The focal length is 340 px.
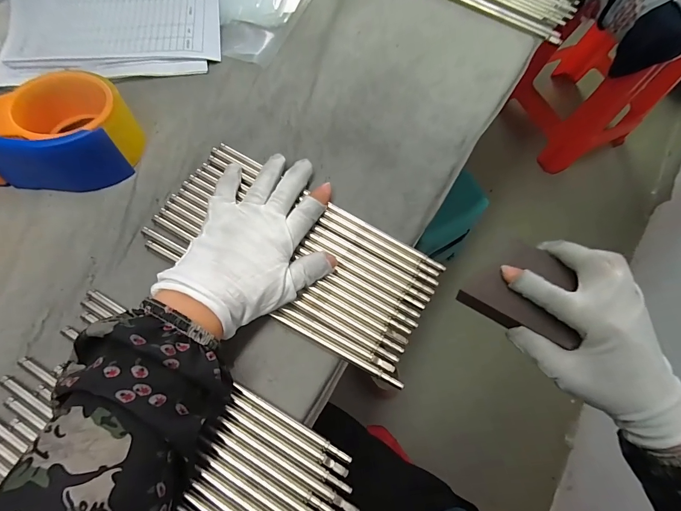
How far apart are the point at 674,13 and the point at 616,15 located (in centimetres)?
13.6

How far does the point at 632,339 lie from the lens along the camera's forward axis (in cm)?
22.6

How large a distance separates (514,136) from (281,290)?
1.42m

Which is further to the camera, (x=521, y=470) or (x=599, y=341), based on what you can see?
(x=521, y=470)

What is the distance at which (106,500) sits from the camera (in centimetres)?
15.8

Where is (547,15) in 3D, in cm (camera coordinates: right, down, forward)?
(26.4, -30.6, 43.3)

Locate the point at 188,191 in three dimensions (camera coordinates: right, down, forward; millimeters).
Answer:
(-139, -58, 310)

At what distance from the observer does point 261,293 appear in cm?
24.1

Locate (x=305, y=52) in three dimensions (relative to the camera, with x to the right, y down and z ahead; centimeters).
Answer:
(-4.0, -22.8, 38.2)

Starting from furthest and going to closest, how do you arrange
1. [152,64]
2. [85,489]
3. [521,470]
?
[521,470] > [152,64] > [85,489]

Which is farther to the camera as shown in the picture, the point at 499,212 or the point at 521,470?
the point at 499,212

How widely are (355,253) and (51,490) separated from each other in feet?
0.75

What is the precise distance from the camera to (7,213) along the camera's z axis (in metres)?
0.30

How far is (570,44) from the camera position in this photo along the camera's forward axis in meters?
1.41

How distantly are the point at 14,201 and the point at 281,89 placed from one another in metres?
0.27

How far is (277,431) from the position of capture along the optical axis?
243 millimetres

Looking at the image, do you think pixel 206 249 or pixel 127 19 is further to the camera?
pixel 127 19

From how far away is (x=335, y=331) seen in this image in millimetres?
270

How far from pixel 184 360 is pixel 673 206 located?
1.64m

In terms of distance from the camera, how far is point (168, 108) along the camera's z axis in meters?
0.35

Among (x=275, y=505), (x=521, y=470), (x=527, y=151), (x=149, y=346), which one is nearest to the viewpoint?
(x=149, y=346)

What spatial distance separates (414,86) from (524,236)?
127.2 cm

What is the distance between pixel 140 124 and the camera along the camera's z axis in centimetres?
34.1
